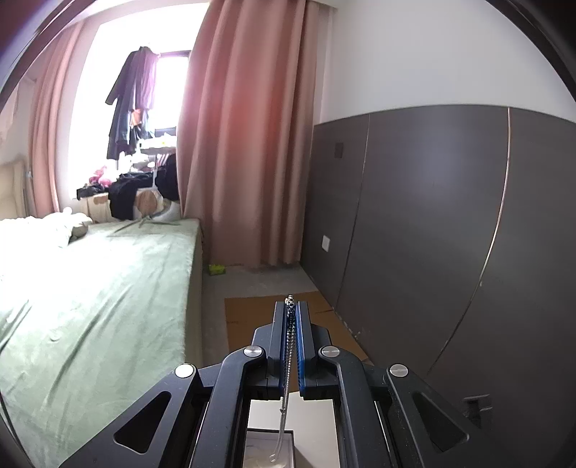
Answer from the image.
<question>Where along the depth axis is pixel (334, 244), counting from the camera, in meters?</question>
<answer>1.347 m.</answer>
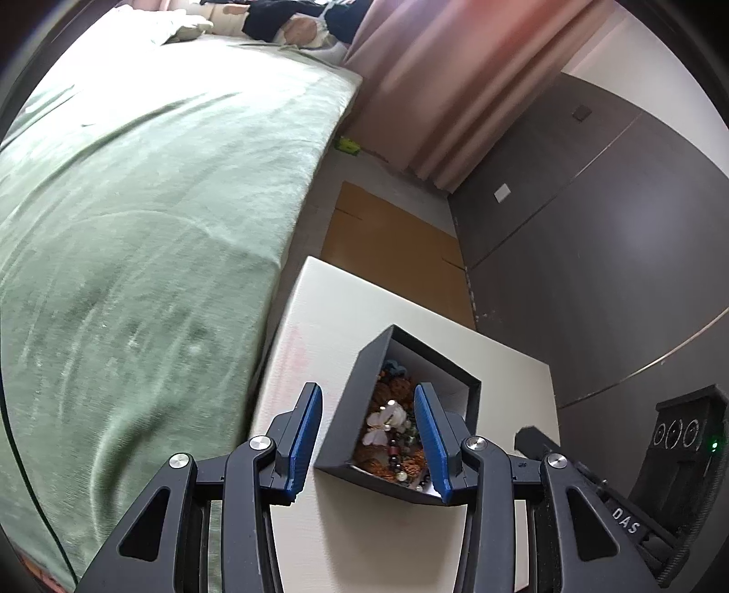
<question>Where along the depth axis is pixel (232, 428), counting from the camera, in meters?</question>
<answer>0.176 m.</answer>
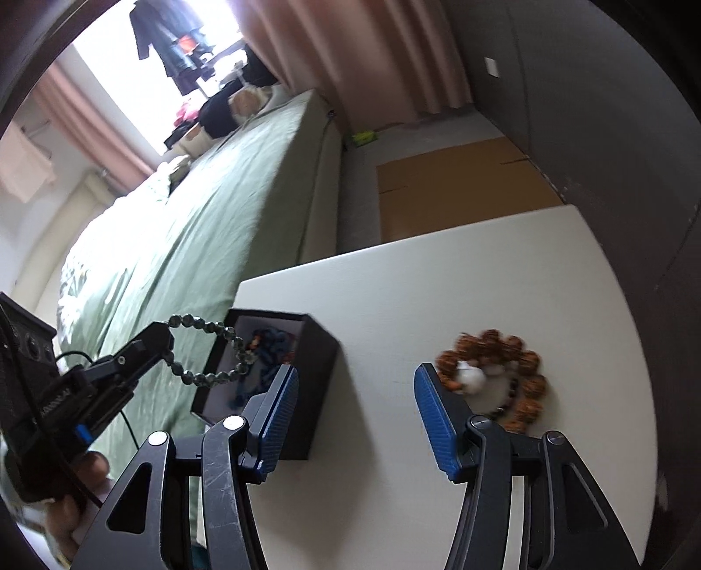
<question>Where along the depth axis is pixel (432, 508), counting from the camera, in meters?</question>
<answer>0.143 m.</answer>
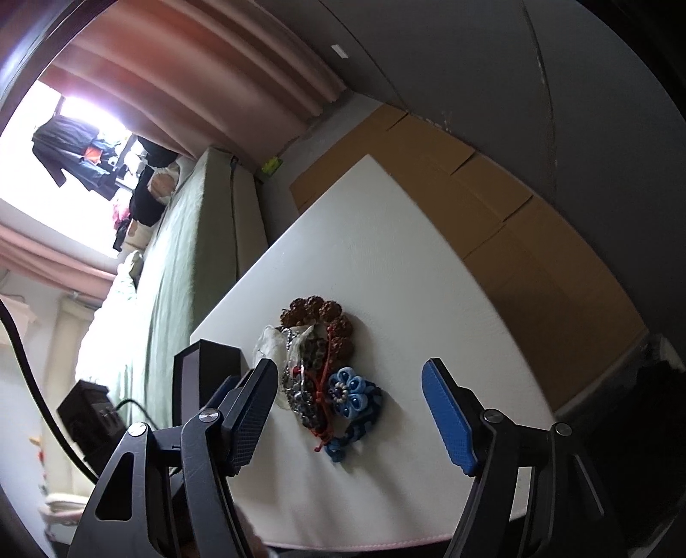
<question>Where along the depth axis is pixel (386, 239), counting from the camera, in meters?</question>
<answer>0.223 m.</answer>
